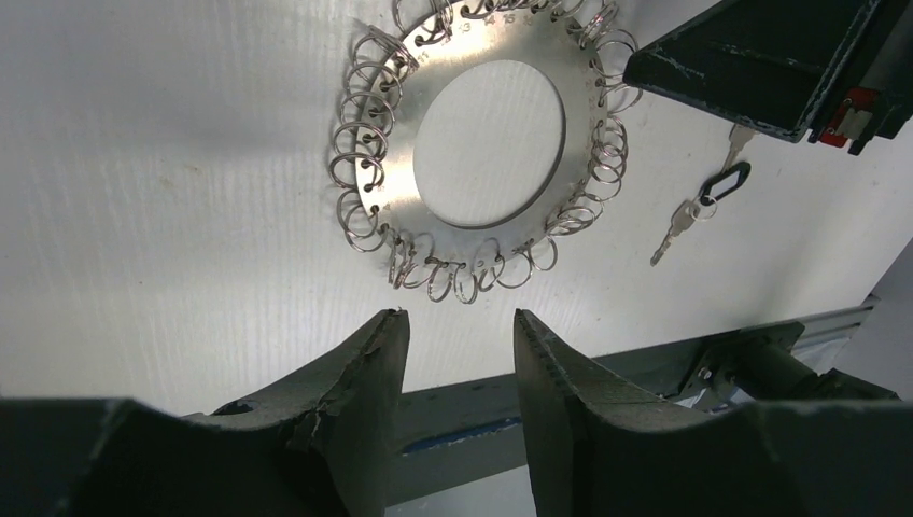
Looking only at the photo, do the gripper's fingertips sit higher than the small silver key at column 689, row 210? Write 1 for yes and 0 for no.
0
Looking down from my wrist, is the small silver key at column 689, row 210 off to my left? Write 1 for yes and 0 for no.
0
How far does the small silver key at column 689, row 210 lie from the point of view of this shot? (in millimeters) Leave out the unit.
299
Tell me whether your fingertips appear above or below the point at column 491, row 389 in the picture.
above
